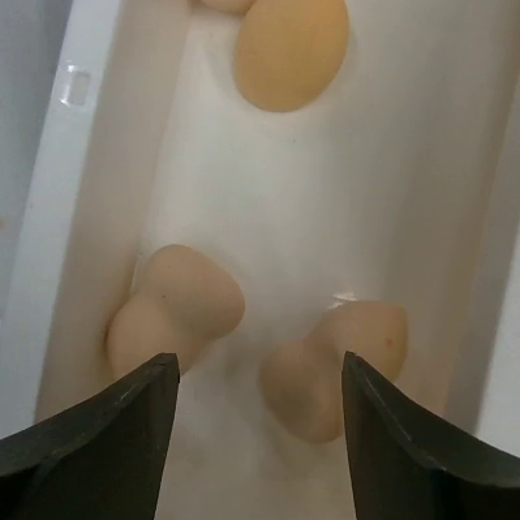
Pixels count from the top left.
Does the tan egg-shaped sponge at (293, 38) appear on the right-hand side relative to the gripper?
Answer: yes
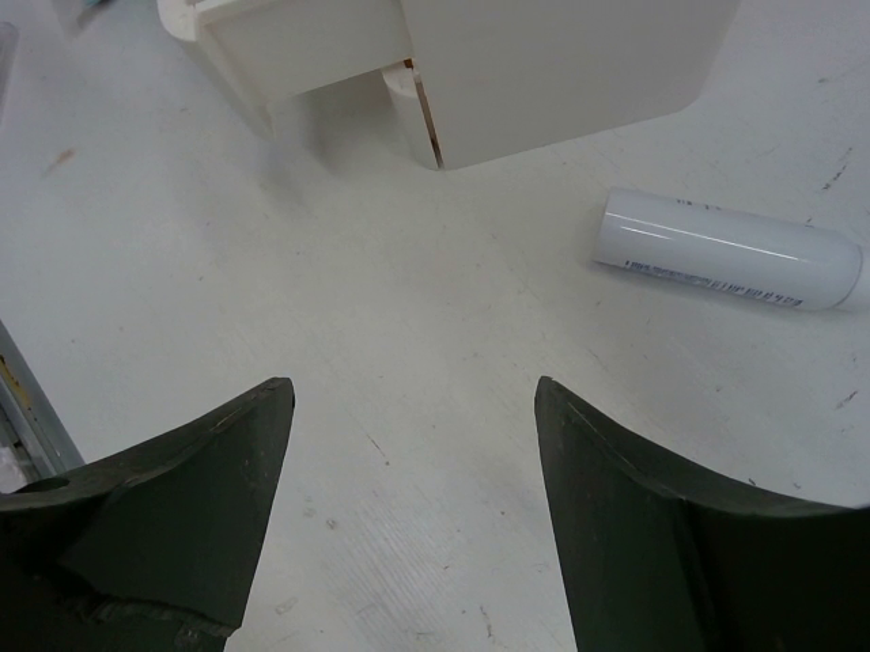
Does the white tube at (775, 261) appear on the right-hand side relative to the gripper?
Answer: yes
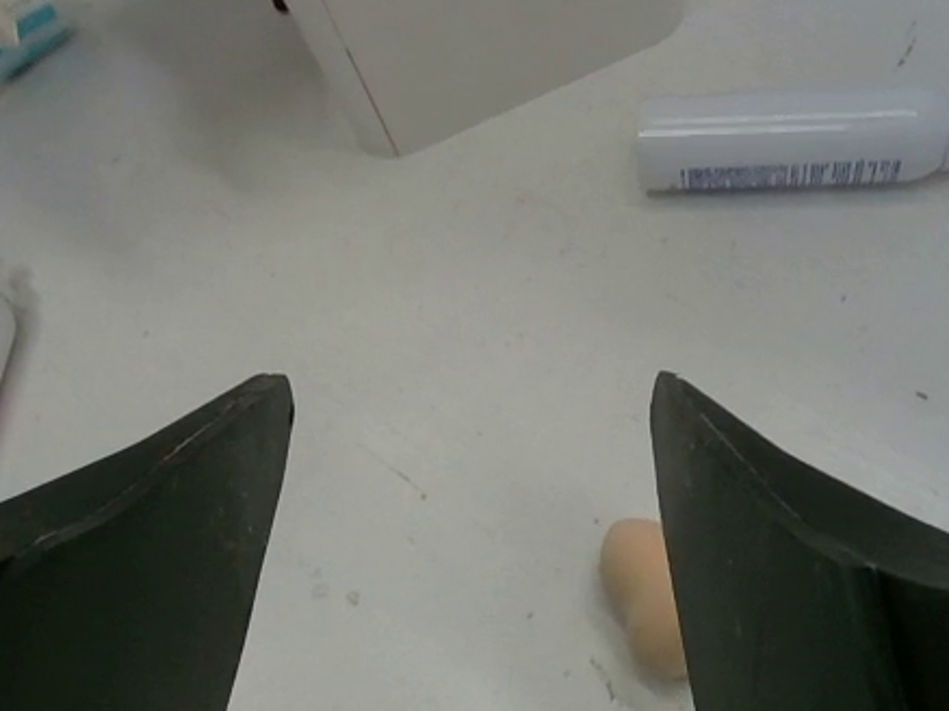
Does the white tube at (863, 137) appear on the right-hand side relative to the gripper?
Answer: yes
